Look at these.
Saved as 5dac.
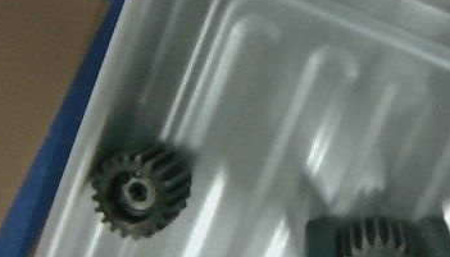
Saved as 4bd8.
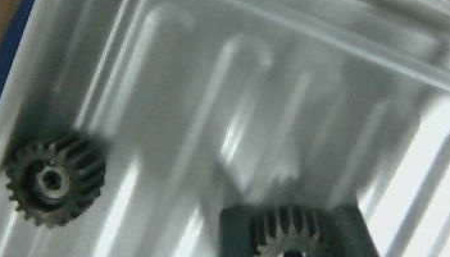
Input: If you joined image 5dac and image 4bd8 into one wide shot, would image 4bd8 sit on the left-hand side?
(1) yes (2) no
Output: (2) no
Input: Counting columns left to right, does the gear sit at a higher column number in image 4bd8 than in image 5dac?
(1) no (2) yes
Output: (1) no
